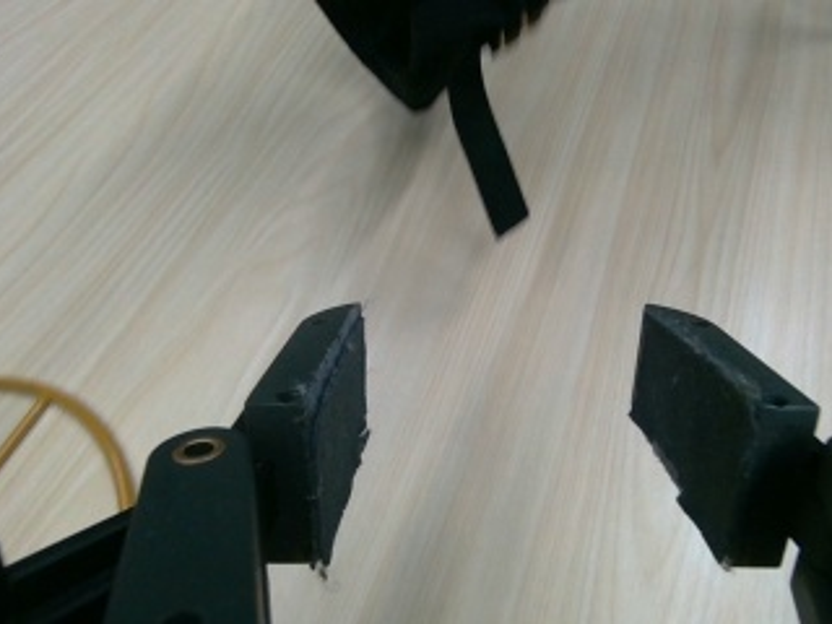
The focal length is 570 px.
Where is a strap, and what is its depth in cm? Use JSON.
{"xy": [487, 162], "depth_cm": 19.8}
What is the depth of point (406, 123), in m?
0.30
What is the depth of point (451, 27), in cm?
17.6
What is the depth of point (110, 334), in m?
0.23
